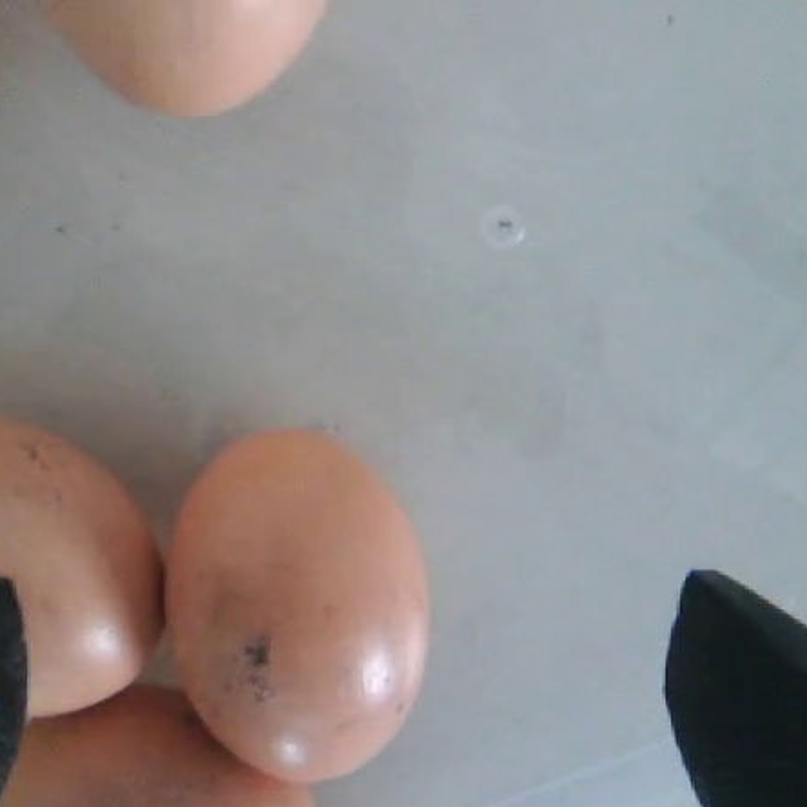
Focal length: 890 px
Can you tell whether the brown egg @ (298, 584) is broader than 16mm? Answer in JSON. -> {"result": true}
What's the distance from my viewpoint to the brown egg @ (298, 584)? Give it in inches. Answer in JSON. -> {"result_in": 4.9}
